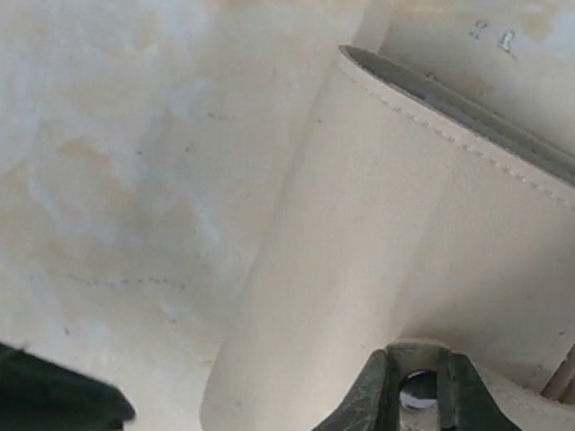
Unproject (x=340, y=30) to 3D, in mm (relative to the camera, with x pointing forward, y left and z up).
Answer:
(171, -13, 43)

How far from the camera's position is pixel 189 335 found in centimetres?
21.9

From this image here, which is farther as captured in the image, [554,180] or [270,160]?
[270,160]

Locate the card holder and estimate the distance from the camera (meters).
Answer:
(439, 230), 0.141 meters

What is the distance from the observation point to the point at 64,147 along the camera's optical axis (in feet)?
0.773

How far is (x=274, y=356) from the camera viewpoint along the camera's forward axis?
16.9cm

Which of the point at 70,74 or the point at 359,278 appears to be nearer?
the point at 359,278

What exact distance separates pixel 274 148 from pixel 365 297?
53mm

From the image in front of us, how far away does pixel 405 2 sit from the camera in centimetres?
16.0

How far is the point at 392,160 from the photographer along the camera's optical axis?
5.69 inches

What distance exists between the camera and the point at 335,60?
15.7cm

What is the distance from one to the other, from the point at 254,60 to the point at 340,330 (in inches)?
2.87

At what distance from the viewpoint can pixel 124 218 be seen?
0.226m

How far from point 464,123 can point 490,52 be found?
0.020 m

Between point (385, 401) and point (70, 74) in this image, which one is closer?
point (385, 401)

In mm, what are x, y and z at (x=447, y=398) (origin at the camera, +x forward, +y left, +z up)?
(117, -27, -31)

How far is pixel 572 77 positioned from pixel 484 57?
0.020 meters

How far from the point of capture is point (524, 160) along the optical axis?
0.132 m
